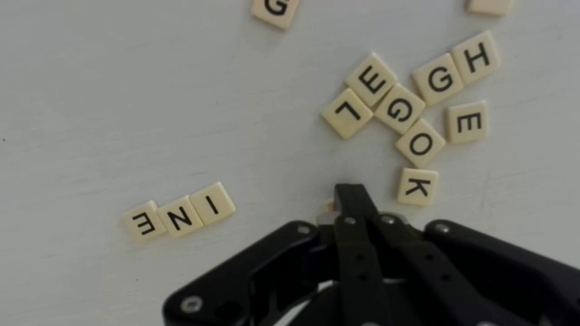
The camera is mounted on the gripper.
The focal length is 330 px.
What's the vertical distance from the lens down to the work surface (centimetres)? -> 16.4
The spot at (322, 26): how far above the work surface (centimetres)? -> 0.0
